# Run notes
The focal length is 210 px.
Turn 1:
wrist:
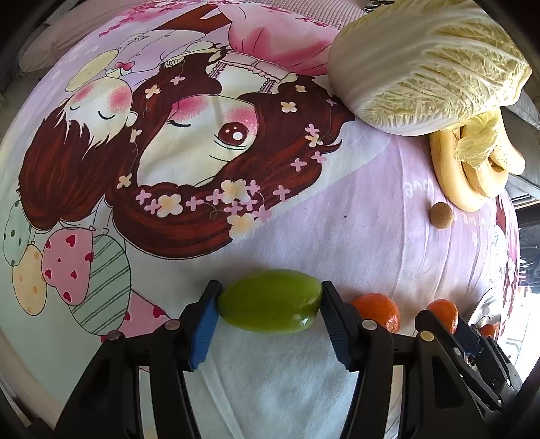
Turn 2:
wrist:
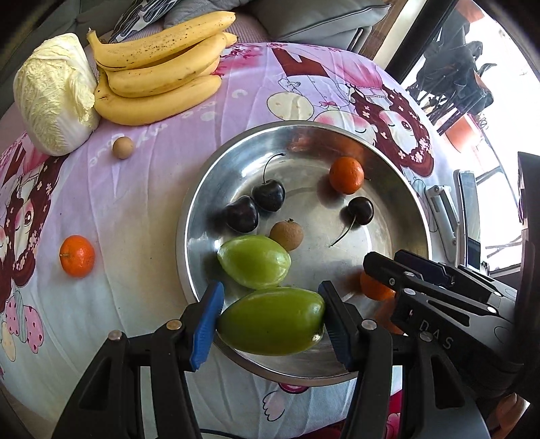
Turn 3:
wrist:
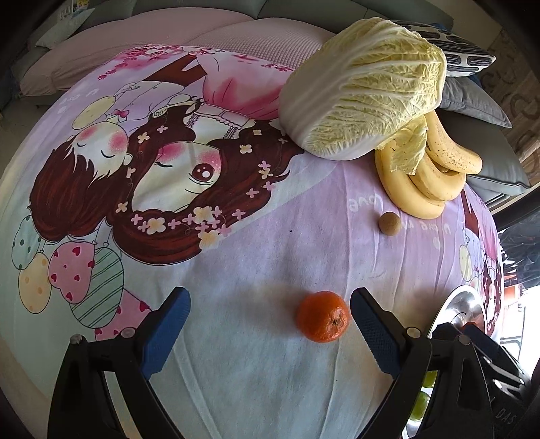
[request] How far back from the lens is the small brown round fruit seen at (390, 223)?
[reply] Approximately 18.6 cm
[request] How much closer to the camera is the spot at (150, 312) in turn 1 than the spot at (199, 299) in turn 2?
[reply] 2.5 cm
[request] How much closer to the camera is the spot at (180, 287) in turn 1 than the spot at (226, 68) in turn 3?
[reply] 12.8 cm
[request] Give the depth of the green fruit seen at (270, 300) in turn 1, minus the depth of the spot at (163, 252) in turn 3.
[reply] -5.5 cm
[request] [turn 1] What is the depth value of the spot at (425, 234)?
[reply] Approximately 14.8 cm
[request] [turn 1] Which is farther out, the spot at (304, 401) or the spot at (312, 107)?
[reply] The spot at (312, 107)
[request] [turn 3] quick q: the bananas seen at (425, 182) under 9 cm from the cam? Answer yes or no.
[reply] No
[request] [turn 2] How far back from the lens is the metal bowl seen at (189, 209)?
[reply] Approximately 14.4 cm
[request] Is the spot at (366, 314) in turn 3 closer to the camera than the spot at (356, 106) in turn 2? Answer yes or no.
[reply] Yes
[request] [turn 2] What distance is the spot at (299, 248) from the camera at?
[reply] Approximately 17.9 cm
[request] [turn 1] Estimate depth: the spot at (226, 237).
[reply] Approximately 12.1 cm
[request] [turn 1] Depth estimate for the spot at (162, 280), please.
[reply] Approximately 11.0 cm
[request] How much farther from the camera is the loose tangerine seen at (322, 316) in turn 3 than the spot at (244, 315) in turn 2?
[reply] 4.3 cm
